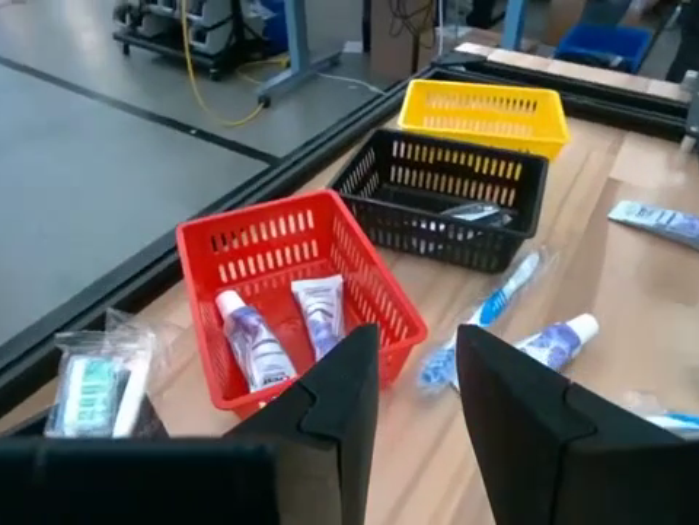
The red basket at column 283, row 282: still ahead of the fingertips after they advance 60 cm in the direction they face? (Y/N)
N
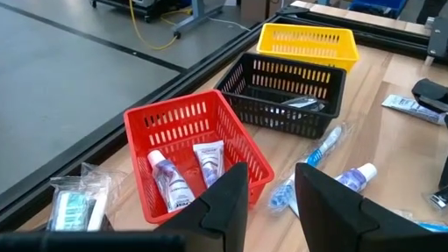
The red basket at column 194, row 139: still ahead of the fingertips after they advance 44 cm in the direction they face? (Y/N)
N
